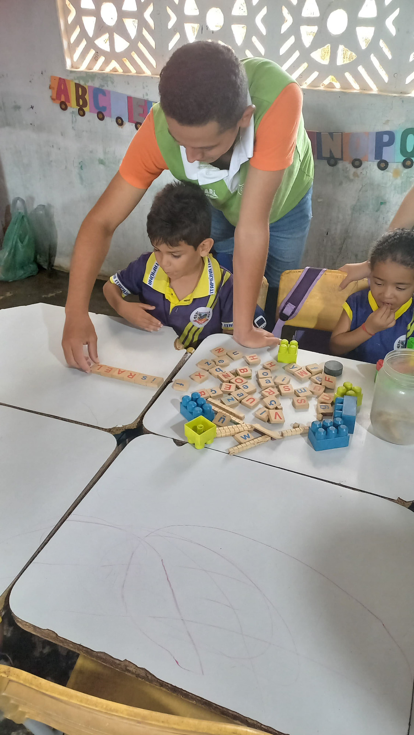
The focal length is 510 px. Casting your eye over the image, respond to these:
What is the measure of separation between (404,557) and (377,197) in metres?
2.07

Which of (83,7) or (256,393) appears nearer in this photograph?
(256,393)

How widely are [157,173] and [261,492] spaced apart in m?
0.99

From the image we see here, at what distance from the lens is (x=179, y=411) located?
1204 millimetres

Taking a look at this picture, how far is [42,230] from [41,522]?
2949 mm

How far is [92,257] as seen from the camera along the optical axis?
148 centimetres

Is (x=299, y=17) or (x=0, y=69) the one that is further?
(x=0, y=69)

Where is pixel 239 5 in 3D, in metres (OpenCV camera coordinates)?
(0.15, -1.66, 2.36)

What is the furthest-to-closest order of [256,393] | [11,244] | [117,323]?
1. [11,244]
2. [117,323]
3. [256,393]

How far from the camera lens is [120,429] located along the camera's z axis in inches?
45.3

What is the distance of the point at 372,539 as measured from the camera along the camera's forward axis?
90cm

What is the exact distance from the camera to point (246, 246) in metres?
1.40

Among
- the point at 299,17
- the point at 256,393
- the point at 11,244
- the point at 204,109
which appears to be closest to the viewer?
the point at 204,109

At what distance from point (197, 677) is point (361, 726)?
0.22 m

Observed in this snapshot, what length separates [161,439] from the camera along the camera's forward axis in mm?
1114

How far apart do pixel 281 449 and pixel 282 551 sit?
0.87 feet

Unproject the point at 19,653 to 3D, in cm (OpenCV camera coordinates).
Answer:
(-48, 73, 131)

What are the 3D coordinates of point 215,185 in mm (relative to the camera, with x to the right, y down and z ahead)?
(24, -548, 1550)

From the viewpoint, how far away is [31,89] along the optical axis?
3.02 meters

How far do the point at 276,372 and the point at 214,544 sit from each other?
0.58 m

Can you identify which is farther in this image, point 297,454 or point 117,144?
point 117,144

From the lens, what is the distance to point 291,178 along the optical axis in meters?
1.60

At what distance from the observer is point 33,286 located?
337cm
